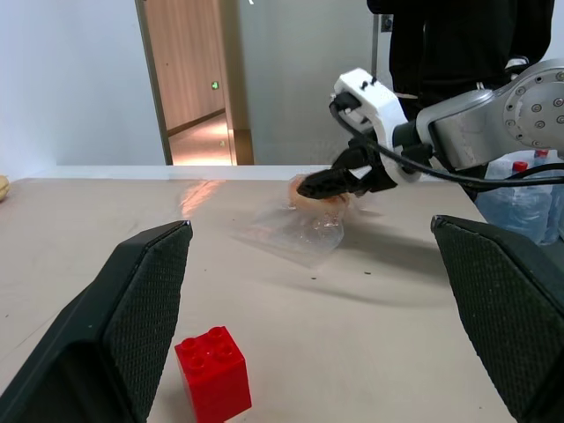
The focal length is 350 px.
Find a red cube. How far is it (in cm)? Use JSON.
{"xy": [211, 370], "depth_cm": 17.5}
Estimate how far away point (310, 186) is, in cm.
39.0
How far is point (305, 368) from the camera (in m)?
0.21
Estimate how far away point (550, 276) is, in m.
0.06
